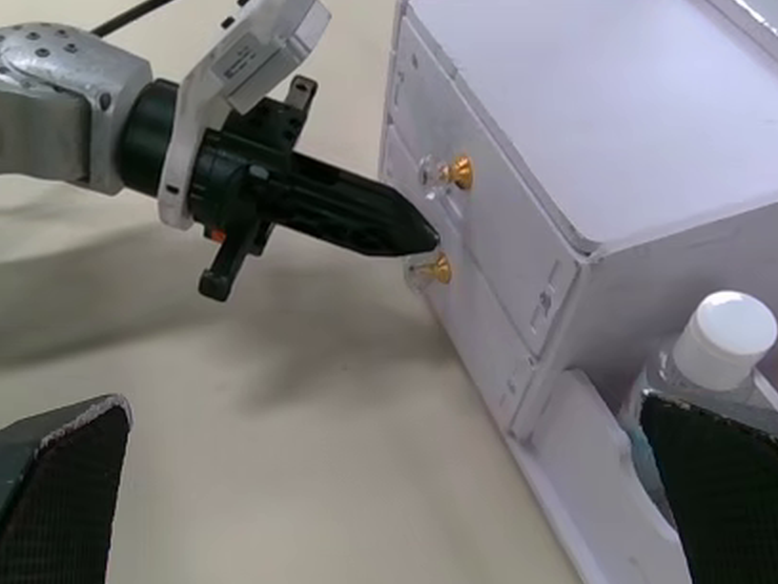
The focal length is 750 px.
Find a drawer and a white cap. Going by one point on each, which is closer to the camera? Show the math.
Drawer: at (529, 264), depth ≈ 25.8 cm
White cap: at (731, 331), depth ≈ 21.4 cm
Depths: 21.4 < 25.8
Closer: white cap
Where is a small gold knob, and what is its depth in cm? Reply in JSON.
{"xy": [460, 172], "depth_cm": 28.3}
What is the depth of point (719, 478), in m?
0.09
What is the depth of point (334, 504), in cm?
30.2
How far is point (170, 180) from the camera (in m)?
0.30
